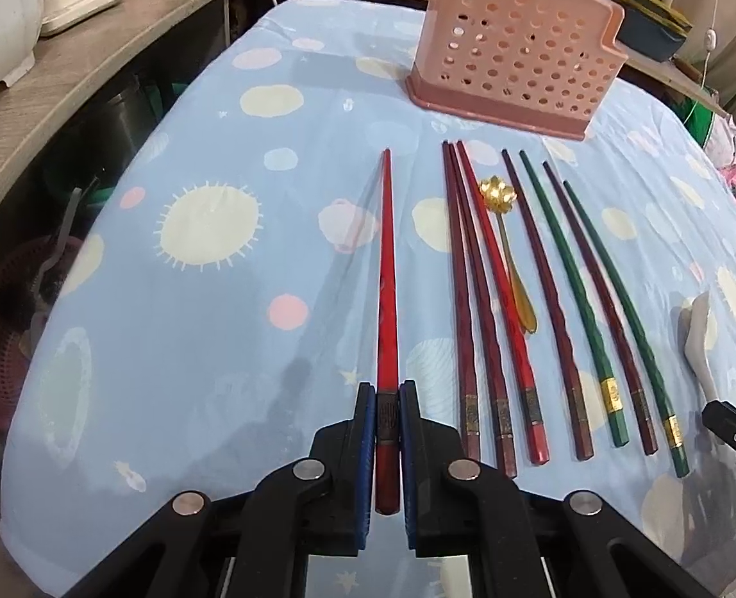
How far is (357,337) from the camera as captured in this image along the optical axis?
0.629 ft

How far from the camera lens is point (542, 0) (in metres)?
0.210

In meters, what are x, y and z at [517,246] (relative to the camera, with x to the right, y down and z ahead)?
(0.096, -0.034, 0.240)

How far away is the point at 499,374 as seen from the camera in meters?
0.187

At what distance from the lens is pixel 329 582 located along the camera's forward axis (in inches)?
5.16

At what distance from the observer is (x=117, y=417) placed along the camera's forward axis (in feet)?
0.504

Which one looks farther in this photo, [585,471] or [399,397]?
[585,471]

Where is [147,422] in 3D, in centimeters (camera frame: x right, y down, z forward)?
(-10.2, 5.7, 15.5)

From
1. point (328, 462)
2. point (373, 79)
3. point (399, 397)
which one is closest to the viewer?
point (328, 462)

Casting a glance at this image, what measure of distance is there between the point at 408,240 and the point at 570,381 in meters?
0.122

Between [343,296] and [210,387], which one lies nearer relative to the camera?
[210,387]

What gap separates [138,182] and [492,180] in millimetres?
245

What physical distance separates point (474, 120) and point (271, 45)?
0.739 feet

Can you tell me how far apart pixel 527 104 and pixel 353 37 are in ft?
0.706

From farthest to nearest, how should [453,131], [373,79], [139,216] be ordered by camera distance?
1. [373,79]
2. [453,131]
3. [139,216]

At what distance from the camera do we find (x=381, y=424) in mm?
112

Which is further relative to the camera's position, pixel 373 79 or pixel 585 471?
pixel 373 79

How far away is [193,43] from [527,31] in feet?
2.047

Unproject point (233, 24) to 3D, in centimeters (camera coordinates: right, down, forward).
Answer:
(-27.2, -53.7, 60.6)

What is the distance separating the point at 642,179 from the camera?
1.030ft

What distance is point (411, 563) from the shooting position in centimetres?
13.8

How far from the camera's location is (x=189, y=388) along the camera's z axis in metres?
0.167

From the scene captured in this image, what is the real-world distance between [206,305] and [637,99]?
2.182ft
